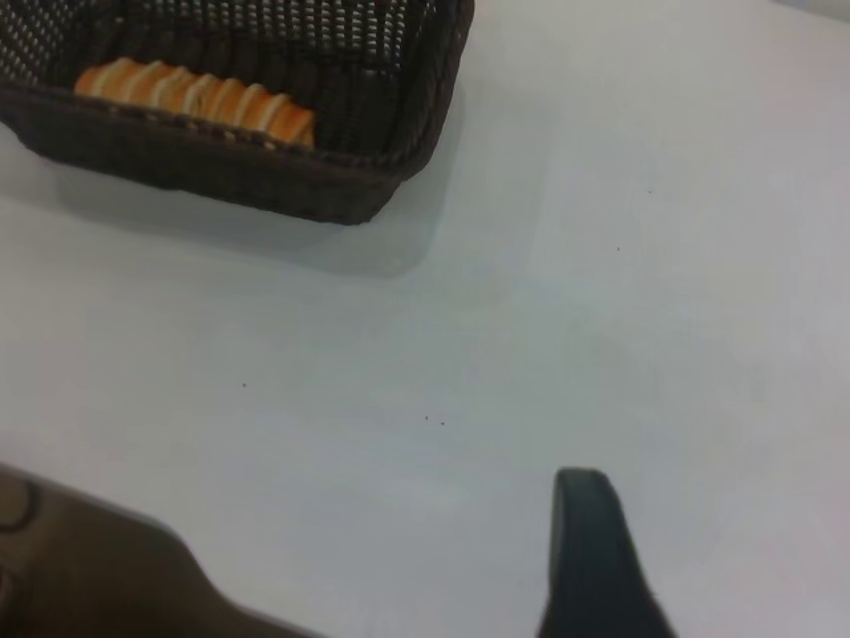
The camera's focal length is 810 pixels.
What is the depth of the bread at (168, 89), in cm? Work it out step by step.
Actual size: about 15.1 cm
Endpoints: (87, 70), (313, 123)
Size in the image = sqrt((313 - 87)^2 + (123 - 70)^2) = 232 px
Distance = focal length * actual size / size in the image = 810 * 15.1 / 232 = 52.7 cm
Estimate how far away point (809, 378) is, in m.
0.494
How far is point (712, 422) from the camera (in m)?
0.474
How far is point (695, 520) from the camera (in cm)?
44.3
